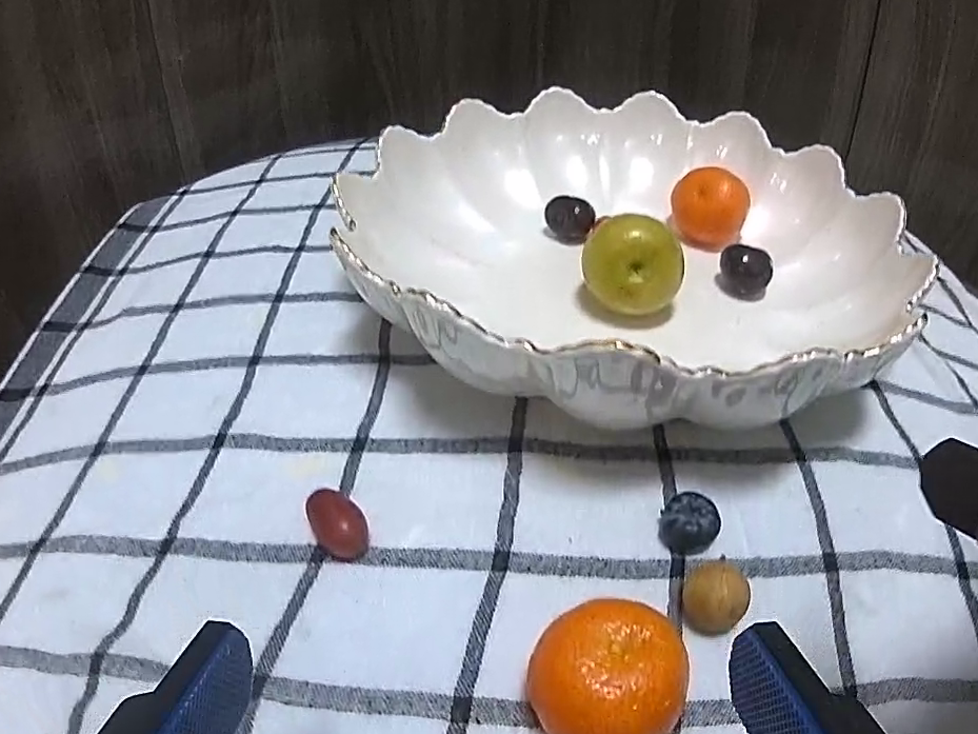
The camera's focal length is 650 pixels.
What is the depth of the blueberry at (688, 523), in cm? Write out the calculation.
Physical size ≈ 2.3 cm
Endpoints: (678, 556), (699, 493)
Apparent size = √((699 − 678)² + (556 − 493)²) = 66 px
Depth = focal length × physical size / apparent size = 650 × 2.3 / 66 = 22.7 cm
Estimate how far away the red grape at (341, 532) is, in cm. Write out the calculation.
Physical size ≈ 2.7 cm
Endpoints: (327, 488), (350, 561)
Apparent size = √((350 − 327)² + (561 − 488)²) = 77 px
Depth = focal length × physical size / apparent size = 650 × 2.7 / 77 = 22.8 cm
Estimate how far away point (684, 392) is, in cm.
19.6
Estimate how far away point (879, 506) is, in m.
0.226
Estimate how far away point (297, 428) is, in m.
0.261
